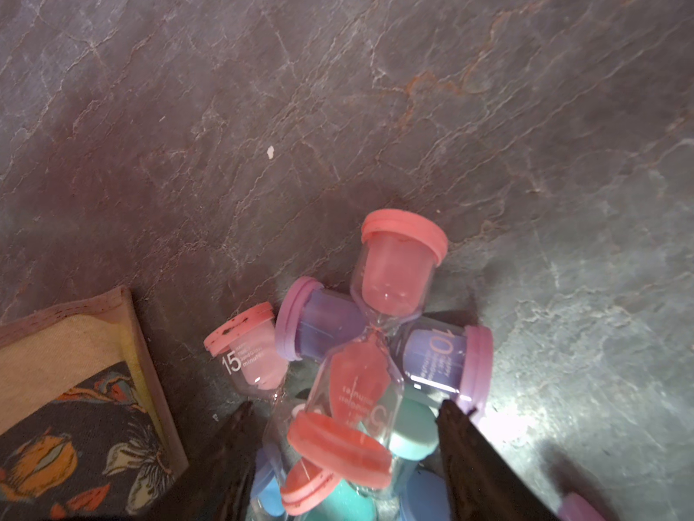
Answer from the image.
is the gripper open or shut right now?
it's open, with a wide gap between its two fingers.
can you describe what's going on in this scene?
a pile of small sand timers in pink, purple, blue and teal sits on a dark grey stone-look surface with pale veins. two dark gripper fingers reach in from the bottom around the pile. part of a tan and flower-printed item shows at the left edge.
closest to cam between pixel x=512, y=236 and pixel x=196, y=263?
pixel x=512, y=236
Tell me how far into the scene pixel x=332, y=187 sits, measured from the camera. Use inches. Round it.
7
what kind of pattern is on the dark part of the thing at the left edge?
a floral print
What's the z-distance of the pink hourglass at x=364, y=374 from the camera (inches)? Round it.
5
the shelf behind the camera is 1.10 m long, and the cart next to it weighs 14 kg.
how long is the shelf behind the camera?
the shelf is 1.10 m long.
